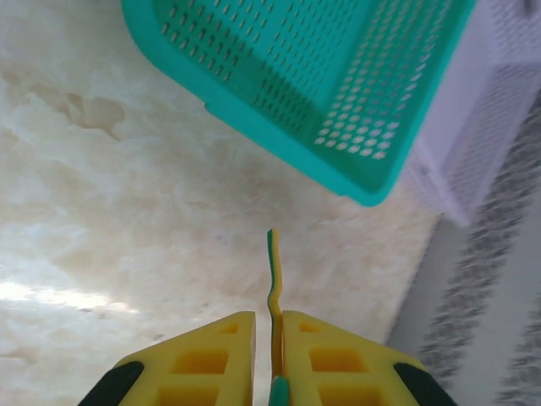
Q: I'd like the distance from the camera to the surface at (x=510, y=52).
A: 56.6 centimeters
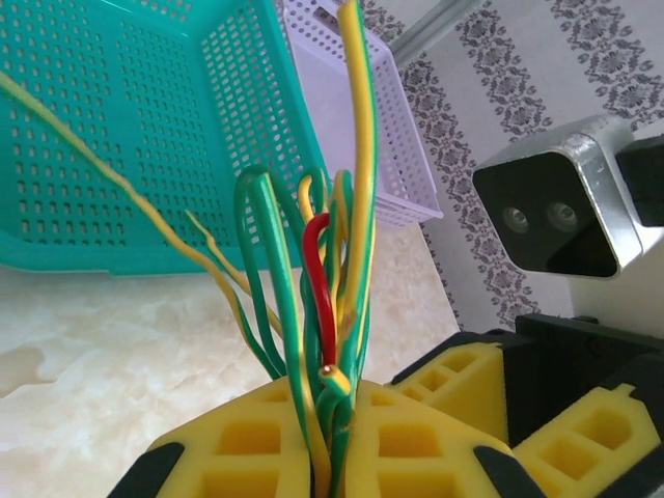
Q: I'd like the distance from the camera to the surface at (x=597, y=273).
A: 11.9 centimeters
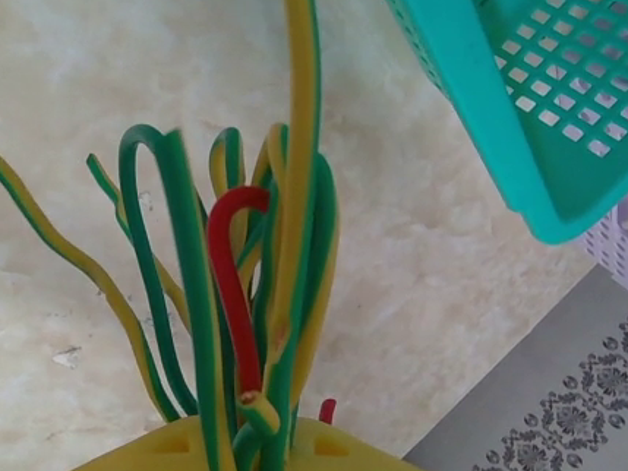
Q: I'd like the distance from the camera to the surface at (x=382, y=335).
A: 45.9 centimeters
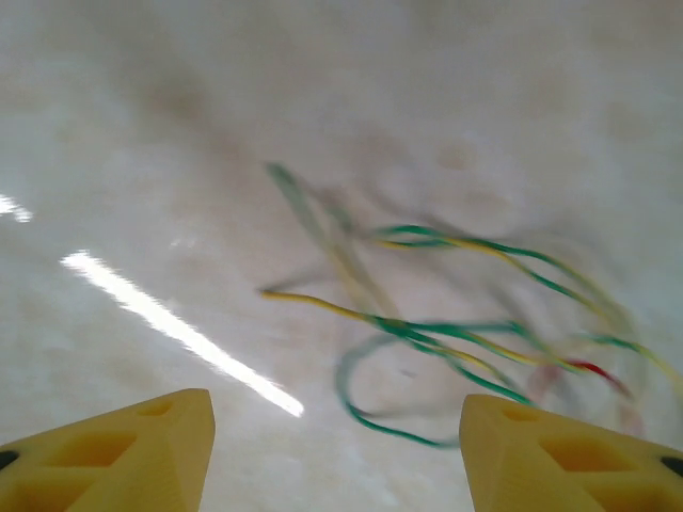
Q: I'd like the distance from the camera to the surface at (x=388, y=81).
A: 16.6 centimeters
